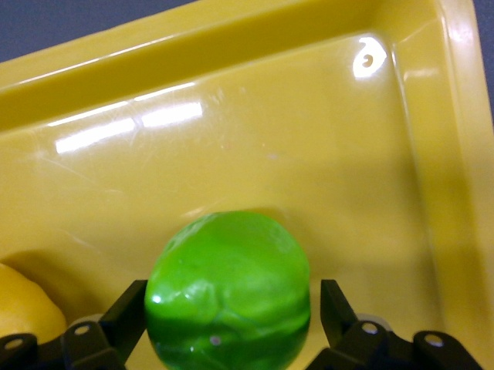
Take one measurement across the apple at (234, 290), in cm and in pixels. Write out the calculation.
Actual span ≈ 7.1 cm
Opposite edges: (146, 290), (309, 290)
Apparent span = 309 - 146 = 163 px
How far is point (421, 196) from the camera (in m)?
0.164
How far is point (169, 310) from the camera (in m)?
0.119
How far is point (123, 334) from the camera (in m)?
0.122
